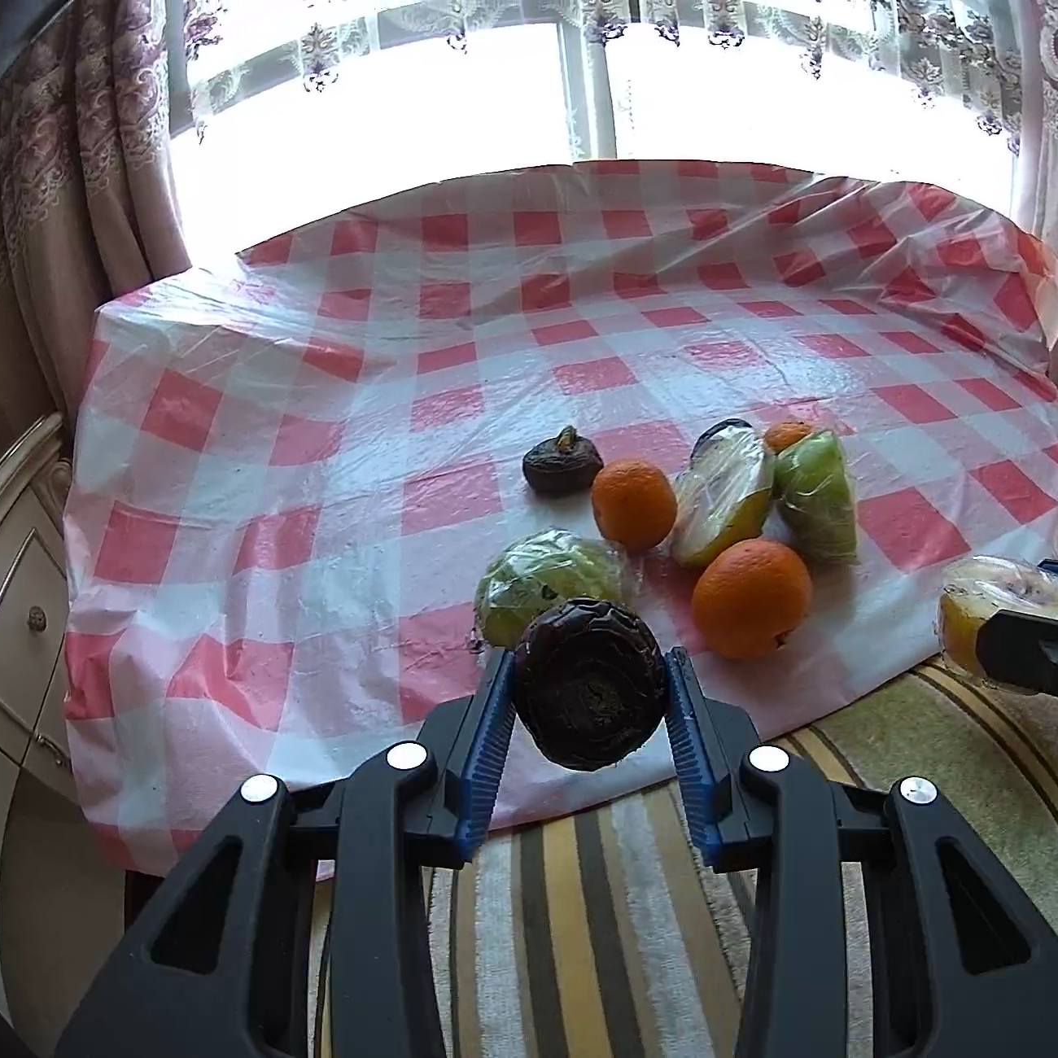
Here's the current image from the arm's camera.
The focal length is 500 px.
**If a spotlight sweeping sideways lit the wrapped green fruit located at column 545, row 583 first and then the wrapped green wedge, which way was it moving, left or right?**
right

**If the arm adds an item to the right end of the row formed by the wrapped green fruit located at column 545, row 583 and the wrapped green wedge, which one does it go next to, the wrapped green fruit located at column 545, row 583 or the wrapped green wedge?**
the wrapped green wedge

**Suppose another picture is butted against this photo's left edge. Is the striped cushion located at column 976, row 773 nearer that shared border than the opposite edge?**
no

